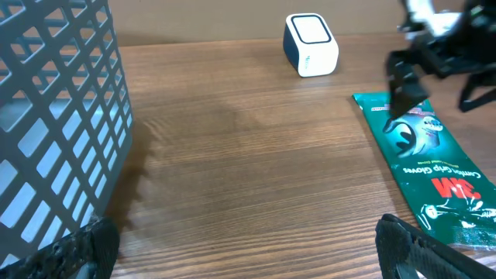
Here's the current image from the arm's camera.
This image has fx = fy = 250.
how far ahead along the gripper direction is the large grey plastic basket at (66, 116)
Answer: Around 11.1 cm.
Estimate the left/right move needed to align the gripper with the large grey plastic basket at (66, 116).
Answer: 14.1 cm to the left.
What is the Euclidean distance from the gripper fingertips to the packet at (448, 191)?
Answer: Around 36.6 cm.
